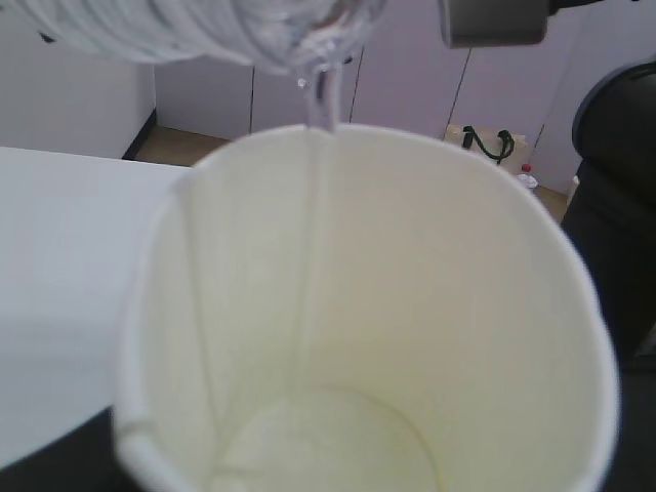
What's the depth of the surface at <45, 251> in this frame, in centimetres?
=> About 35.9 cm.
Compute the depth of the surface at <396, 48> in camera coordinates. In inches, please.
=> About 76.2 in.
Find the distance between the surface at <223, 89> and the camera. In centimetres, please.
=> About 203.0 cm.
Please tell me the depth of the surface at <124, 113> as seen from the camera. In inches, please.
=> About 66.5 in.
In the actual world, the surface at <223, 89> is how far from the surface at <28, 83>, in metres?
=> About 1.013 m.
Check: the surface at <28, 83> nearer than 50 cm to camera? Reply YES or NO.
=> NO.
